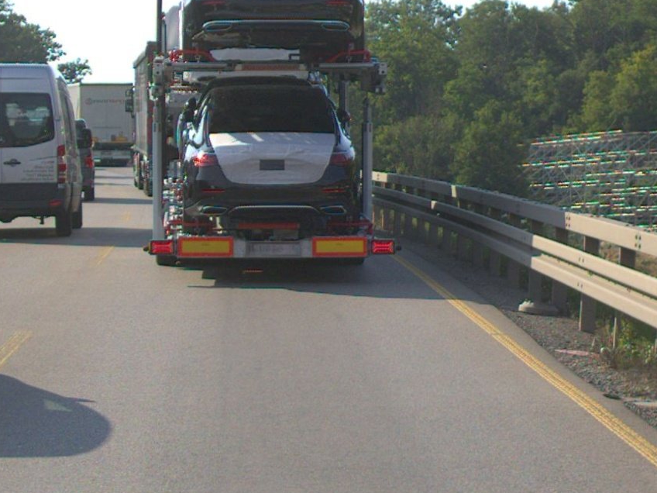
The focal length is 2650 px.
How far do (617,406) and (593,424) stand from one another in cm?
77

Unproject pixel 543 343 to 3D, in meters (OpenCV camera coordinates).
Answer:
(1.63, 0.73, 20.13)

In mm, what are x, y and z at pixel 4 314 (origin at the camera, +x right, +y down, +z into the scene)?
(-2792, 580, 22876)

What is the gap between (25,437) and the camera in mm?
13729

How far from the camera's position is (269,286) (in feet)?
87.8

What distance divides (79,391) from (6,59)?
77.7 ft

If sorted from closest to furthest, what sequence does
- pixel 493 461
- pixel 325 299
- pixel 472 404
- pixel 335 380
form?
1. pixel 493 461
2. pixel 472 404
3. pixel 335 380
4. pixel 325 299

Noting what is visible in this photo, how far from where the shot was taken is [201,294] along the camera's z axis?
2536cm

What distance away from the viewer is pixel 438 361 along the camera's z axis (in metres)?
18.6

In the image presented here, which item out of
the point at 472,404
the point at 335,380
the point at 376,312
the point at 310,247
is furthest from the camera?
the point at 310,247

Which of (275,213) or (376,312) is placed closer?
(376,312)

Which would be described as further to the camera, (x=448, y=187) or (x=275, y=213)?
(x=448, y=187)

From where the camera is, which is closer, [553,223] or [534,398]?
[534,398]

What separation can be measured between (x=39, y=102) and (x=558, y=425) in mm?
25453

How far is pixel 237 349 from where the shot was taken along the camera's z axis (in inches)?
767

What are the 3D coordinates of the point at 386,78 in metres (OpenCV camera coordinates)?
(0.67, -1.92, 30.60)

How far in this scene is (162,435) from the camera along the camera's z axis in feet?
45.7

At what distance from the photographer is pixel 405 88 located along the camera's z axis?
28368mm

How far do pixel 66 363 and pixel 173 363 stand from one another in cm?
73

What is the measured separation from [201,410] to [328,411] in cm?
72

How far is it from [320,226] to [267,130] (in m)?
1.78

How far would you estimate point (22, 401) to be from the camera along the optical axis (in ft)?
51.1

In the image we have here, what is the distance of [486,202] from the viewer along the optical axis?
34381 millimetres
